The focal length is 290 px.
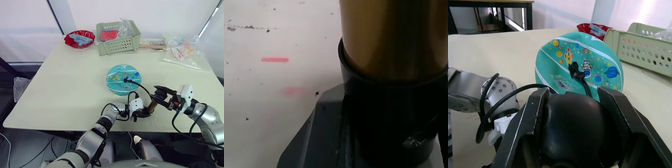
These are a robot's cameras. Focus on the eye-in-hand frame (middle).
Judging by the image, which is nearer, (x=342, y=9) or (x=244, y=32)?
(x=342, y=9)

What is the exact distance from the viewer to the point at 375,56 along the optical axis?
0.064 metres

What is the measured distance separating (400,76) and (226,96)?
7.7cm

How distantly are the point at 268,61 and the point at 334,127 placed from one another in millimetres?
69

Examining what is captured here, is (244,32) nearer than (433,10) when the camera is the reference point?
No

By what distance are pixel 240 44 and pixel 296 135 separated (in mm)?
80

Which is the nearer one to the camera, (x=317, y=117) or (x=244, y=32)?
(x=317, y=117)

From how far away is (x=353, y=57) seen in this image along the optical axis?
2.72 inches

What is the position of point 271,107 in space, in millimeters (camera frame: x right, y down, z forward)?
(-23, 9, 113)

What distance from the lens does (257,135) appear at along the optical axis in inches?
4.15

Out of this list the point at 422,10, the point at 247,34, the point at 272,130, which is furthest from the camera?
the point at 247,34

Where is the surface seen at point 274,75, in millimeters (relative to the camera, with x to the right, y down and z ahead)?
(-25, -4, 123)

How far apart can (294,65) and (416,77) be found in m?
0.071

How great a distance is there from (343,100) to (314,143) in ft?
0.056

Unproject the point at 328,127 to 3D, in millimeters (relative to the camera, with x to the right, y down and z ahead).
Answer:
(-2, 10, 69)

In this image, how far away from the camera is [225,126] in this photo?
4.26 inches

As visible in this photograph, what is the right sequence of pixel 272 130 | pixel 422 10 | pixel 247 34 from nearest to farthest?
pixel 422 10
pixel 272 130
pixel 247 34

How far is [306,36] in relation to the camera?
0.138m

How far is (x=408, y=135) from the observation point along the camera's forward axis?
0.257 feet

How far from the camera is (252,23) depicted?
0.479ft

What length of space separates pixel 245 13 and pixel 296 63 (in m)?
0.047

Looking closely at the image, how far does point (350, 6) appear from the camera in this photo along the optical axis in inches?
2.40

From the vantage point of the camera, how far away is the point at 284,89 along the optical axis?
0.118 m
